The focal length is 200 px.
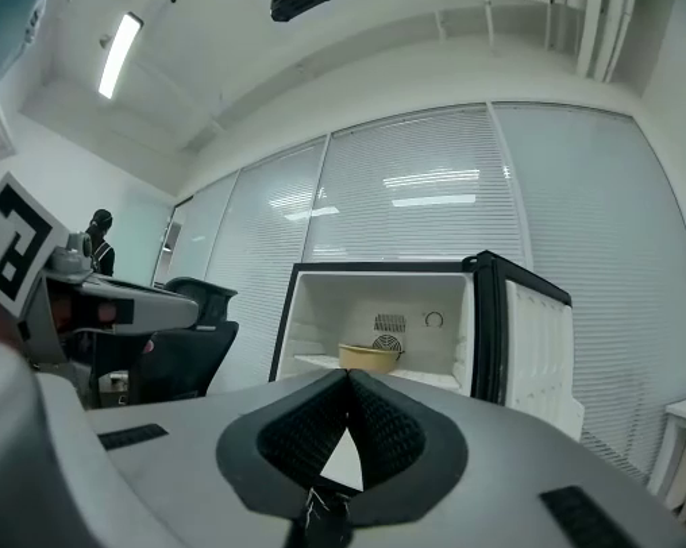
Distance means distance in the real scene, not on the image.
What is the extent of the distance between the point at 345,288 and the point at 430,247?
50.2 cm

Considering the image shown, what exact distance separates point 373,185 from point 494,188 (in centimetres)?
60.7

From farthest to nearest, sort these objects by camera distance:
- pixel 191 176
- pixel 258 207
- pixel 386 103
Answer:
1. pixel 191 176
2. pixel 258 207
3. pixel 386 103

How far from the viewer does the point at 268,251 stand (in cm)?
131.2

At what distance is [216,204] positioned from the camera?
1.90 m

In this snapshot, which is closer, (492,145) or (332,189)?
(492,145)

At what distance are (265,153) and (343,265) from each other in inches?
70.24

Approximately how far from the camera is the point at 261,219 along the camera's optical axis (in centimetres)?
144.0

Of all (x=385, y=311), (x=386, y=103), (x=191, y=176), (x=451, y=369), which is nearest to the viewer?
(x=451, y=369)

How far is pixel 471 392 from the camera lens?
10.49 inches

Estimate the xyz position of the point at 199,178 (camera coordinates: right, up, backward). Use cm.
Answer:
(-205.0, 135.0, -240.9)

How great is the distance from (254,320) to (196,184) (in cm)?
247.1

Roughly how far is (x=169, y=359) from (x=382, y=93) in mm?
1993

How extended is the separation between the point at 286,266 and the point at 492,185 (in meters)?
1.16

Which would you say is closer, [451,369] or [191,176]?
[451,369]

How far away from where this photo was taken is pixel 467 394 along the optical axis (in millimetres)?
272

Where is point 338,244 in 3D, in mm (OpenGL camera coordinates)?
(-25, 153, -1064)

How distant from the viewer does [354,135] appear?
1.23m

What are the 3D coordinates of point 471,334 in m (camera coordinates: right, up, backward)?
(0.215, -0.101, -0.300)

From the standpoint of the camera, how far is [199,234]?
1939 mm

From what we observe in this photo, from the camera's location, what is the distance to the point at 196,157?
112.18 inches

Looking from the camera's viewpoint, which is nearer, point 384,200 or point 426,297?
point 426,297

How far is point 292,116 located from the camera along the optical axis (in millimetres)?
1668
